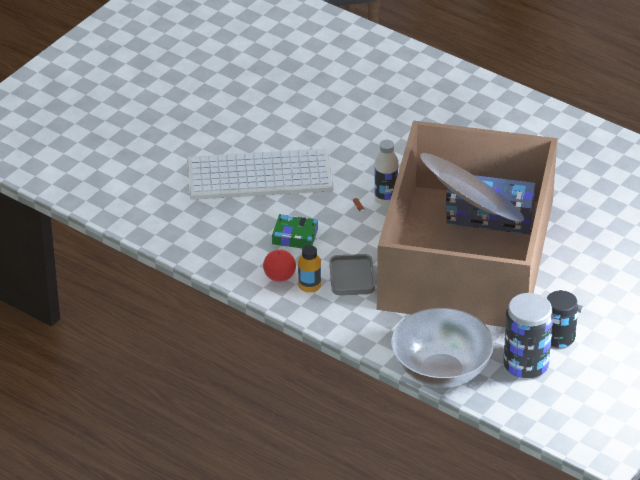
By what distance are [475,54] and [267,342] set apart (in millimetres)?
1320

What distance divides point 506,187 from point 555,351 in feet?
1.294

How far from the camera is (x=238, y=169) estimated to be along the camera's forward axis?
542.0 cm

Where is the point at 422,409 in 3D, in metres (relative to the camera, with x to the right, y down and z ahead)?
(0.248, 0.411, 6.224)

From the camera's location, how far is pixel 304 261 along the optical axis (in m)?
5.110

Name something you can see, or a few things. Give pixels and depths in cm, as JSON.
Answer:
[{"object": "bowl", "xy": [442, 346], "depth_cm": 502.0}, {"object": "jar", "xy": [528, 335], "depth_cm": 488.4}]

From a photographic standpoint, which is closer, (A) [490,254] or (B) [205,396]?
(A) [490,254]

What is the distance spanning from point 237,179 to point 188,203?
0.119 m

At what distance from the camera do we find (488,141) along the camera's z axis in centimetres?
527.9

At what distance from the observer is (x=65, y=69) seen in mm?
5711

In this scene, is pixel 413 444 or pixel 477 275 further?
pixel 413 444

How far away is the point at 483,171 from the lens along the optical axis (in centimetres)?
533.4

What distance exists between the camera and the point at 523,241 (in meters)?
5.264

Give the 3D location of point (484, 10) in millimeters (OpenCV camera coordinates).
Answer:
(478, -667, 7459)

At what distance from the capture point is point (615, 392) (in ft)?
16.193

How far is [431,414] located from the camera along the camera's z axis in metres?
6.211

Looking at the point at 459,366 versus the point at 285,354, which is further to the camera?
the point at 285,354

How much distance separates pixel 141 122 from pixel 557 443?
1282mm
